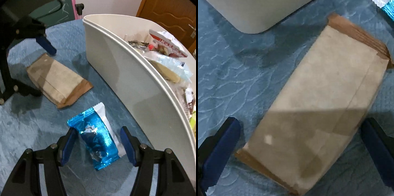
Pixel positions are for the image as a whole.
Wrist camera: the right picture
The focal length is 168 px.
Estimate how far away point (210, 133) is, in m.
0.12
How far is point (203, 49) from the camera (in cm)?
13.2
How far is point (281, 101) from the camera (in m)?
0.11
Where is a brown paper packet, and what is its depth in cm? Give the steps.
Position in the image: (322, 104)
Edge pixels: (285, 84), (356, 132)
Size in the image = √((356 - 285)² + (132 - 84)²) = 86 px
Actual size ≈ 5.7 cm
Distance = focal length × actual size / size in the image = 168 × 5.7 / 86 = 11.1 cm
